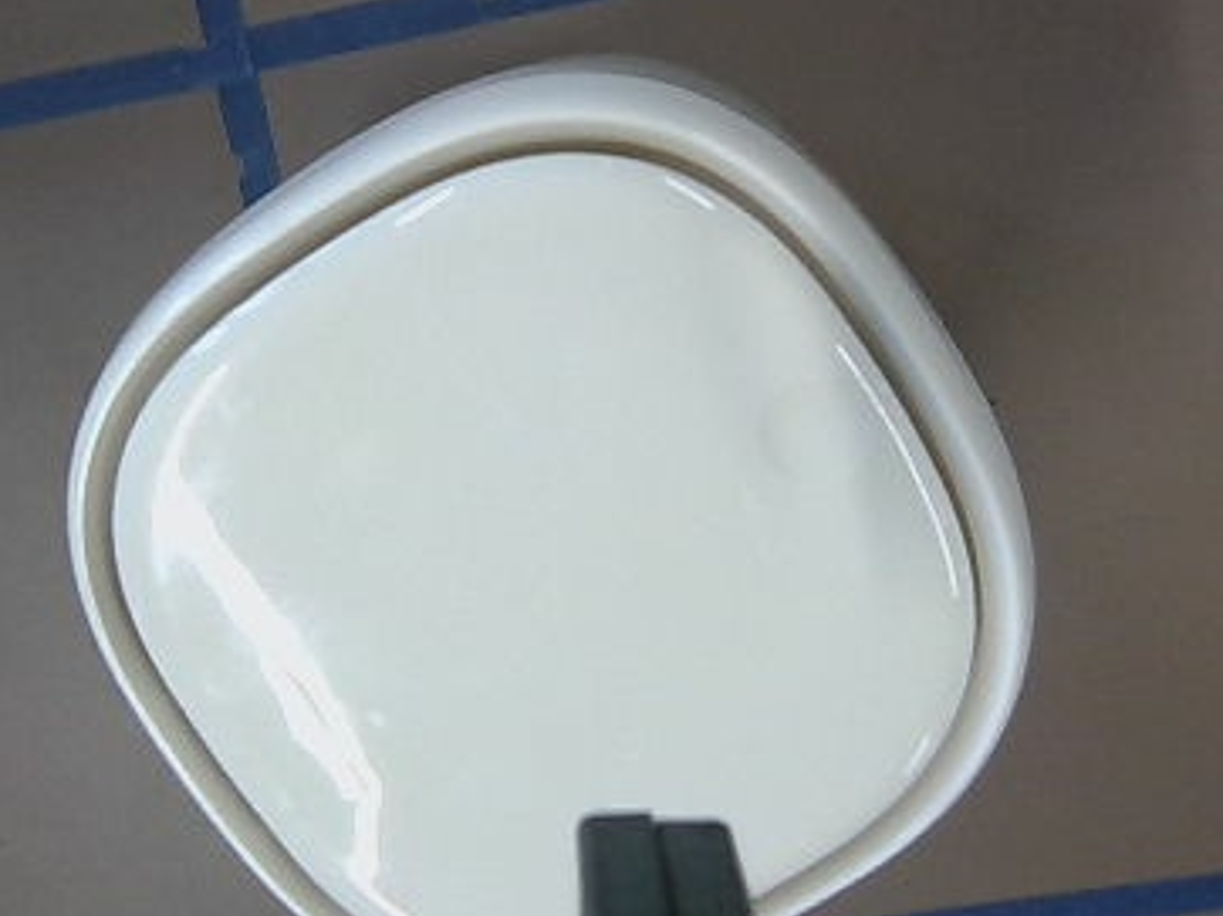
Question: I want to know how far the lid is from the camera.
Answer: 0.218 meters.

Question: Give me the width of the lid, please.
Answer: 0.131 meters.

